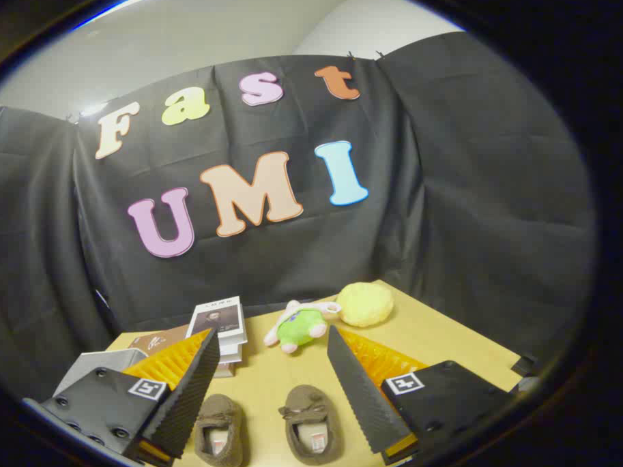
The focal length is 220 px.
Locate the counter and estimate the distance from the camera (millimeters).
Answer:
[448, 330], 444 millimeters

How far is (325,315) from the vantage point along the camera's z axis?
2.254 feet

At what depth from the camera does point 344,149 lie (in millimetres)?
978

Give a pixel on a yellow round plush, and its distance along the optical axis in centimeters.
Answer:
(365, 304), 56.2 centimeters

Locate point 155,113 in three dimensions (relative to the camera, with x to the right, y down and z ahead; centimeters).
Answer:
(-79.0, -77.4, 81.7)

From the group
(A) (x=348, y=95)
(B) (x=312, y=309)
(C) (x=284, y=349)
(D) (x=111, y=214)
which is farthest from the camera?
(A) (x=348, y=95)

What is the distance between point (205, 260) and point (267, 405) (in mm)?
759

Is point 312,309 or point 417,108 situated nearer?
point 312,309

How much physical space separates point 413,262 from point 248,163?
95.3cm

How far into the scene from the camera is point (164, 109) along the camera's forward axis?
825 mm

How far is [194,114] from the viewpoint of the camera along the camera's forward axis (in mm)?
860

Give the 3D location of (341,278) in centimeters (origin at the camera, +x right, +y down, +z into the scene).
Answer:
(14.0, 23.0, 99.0)

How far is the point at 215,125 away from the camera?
882 mm

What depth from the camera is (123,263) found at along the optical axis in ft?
2.622

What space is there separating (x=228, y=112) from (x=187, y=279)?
94.9 centimetres

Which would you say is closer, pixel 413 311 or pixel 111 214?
pixel 413 311

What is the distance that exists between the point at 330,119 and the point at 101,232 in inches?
52.03

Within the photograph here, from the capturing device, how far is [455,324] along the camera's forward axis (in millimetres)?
461

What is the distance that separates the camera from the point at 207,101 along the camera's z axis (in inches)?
34.08
